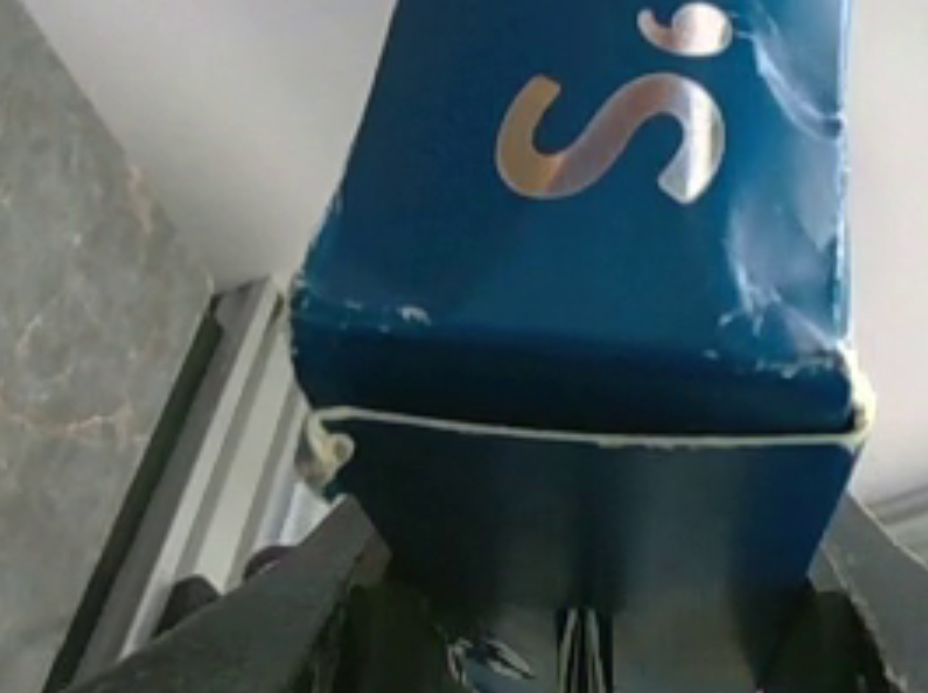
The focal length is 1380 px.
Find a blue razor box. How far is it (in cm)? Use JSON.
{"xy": [579, 372], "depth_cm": 7.7}
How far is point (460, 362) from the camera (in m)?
0.08
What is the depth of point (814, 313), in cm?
7.8
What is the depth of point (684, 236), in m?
0.08
